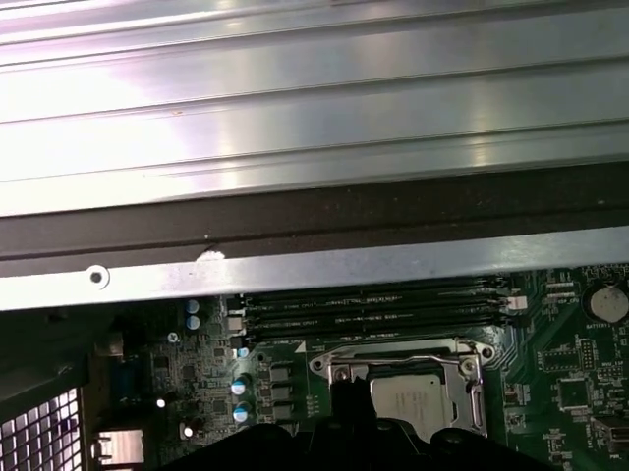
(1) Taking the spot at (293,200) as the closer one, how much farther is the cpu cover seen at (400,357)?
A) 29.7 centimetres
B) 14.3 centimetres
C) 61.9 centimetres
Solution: B) 14.3 centimetres
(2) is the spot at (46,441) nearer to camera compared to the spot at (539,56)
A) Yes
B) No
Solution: A) Yes
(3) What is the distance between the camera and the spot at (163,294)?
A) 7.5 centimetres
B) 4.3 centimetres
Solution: A) 7.5 centimetres
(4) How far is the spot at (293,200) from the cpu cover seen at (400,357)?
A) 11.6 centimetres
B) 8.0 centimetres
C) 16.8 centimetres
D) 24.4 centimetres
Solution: C) 16.8 centimetres
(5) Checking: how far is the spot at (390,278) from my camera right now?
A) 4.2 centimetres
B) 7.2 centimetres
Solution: B) 7.2 centimetres
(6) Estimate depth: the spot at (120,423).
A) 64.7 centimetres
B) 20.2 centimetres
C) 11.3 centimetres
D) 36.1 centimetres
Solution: B) 20.2 centimetres
